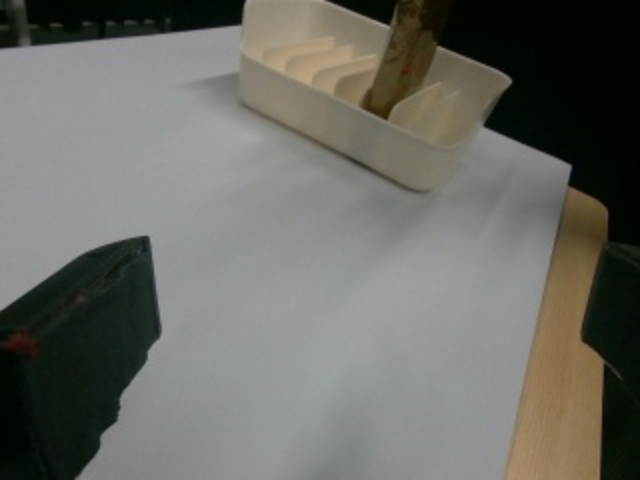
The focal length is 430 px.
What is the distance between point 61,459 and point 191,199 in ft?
0.791

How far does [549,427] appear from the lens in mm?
240

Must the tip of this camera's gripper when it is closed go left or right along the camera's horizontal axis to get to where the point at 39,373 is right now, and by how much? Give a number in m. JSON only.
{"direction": "left", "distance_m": 0.049}

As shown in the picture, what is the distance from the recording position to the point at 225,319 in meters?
0.220

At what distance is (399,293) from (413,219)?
0.092 metres

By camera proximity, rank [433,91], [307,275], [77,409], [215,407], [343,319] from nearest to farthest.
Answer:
[77,409] → [215,407] → [343,319] → [307,275] → [433,91]

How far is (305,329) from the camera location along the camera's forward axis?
228 mm

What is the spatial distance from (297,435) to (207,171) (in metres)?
0.205

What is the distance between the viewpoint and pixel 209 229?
0.271 meters

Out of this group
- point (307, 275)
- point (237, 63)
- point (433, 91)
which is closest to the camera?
point (307, 275)

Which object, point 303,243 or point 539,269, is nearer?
point 303,243

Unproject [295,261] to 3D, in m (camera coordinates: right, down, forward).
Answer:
(-0.015, 0.013, 0.267)

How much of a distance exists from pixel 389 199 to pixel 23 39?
1.686 meters

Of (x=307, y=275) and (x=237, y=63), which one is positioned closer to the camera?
(x=307, y=275)

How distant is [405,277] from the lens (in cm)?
28.3

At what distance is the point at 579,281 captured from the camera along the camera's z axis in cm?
36.5

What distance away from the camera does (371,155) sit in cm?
37.0

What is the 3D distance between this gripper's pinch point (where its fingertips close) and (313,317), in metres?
0.130

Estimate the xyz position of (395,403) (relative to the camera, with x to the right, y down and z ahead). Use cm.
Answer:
(3.6, 7.8, 20.6)

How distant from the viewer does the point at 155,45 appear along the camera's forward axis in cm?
49.9

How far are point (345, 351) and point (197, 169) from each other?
0.588 ft

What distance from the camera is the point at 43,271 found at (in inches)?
8.48

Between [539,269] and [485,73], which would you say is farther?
[485,73]

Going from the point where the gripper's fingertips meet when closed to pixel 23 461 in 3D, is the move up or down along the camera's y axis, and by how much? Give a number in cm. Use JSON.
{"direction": "down", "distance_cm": 2.3}

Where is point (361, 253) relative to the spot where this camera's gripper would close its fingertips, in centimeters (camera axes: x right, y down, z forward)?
(1.5, 0.2, 17.9)

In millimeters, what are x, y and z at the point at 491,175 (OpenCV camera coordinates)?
(180, -68, 451)

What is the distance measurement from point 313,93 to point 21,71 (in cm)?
24.9
